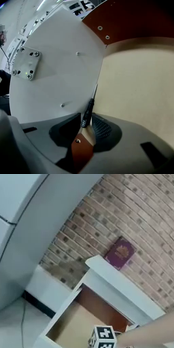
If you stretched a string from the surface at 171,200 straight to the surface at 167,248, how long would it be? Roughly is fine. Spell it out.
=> Thirty-nine centimetres
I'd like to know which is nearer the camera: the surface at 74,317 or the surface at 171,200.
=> The surface at 74,317
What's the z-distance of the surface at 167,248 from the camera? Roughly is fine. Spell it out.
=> Ninety-two centimetres
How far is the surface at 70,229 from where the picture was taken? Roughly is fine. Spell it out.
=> One hundred one centimetres
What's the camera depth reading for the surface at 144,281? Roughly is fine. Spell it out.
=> Ninety-seven centimetres
